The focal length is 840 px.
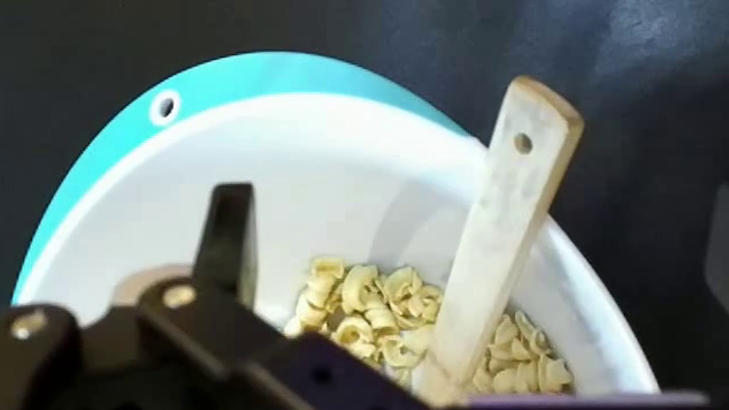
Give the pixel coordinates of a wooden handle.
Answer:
(505, 220)

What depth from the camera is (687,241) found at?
0.419 m

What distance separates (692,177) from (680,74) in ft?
0.173

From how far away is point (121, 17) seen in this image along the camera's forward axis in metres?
0.582

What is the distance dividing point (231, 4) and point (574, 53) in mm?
227

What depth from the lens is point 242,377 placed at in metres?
0.094

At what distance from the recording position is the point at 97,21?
0.591m

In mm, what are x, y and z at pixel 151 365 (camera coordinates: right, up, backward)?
(-27, -20, -109)

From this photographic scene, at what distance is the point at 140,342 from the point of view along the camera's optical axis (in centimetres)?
11.1

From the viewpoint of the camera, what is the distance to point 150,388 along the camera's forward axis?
109 millimetres

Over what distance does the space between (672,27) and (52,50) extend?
42.6 cm

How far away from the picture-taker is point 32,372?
0.316ft

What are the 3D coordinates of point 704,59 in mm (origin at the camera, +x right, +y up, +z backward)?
(169, 73, -423)

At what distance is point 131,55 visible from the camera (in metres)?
0.576

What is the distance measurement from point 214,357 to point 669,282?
363 millimetres
